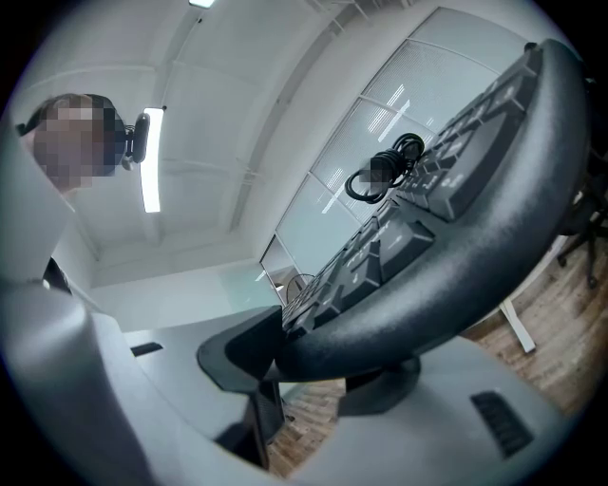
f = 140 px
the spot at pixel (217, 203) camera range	2.34 m
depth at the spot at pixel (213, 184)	2.03 m
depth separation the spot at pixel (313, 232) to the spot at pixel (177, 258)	0.29 m
